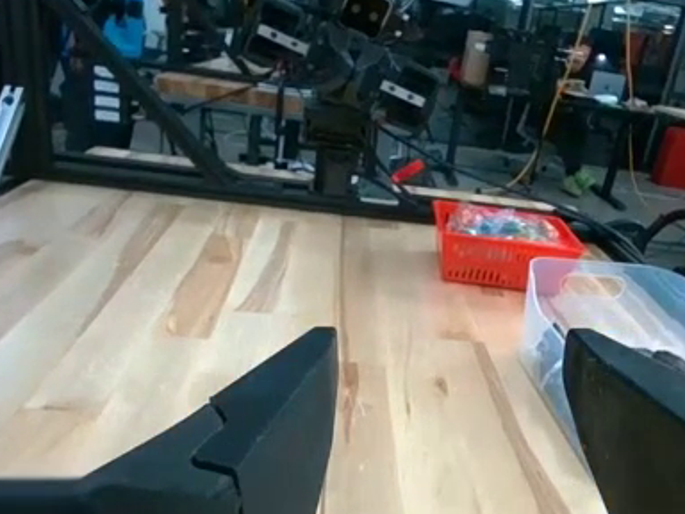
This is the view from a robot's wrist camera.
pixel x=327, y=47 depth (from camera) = 53 cm.
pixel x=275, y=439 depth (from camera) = 7 cm.
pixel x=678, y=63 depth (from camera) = 422 cm.
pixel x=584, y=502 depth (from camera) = 32 cm.
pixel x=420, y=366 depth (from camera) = 44 cm.
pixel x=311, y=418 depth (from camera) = 9 cm.
